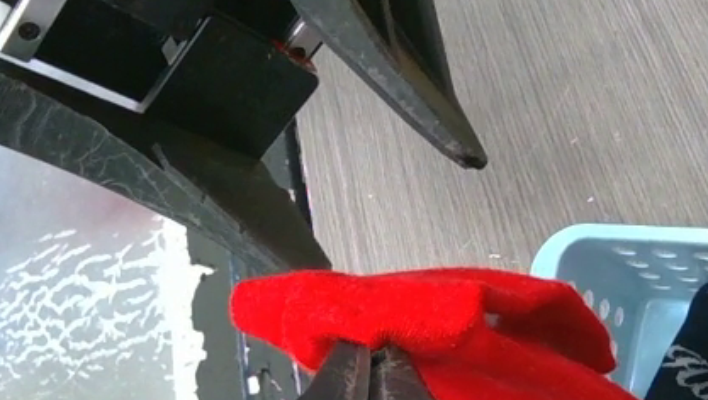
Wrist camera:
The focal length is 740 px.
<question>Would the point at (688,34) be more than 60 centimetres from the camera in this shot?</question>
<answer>no</answer>
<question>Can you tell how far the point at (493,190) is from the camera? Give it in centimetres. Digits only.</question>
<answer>39.8</answer>
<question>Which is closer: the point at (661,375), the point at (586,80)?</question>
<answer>point at (661,375)</answer>
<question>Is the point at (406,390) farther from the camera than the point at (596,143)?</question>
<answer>no</answer>
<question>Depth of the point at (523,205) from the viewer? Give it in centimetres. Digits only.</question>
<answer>38.2</answer>
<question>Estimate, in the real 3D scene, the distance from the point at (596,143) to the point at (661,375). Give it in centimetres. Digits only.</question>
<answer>12.5</answer>
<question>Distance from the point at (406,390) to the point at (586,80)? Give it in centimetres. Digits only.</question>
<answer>31.1</answer>
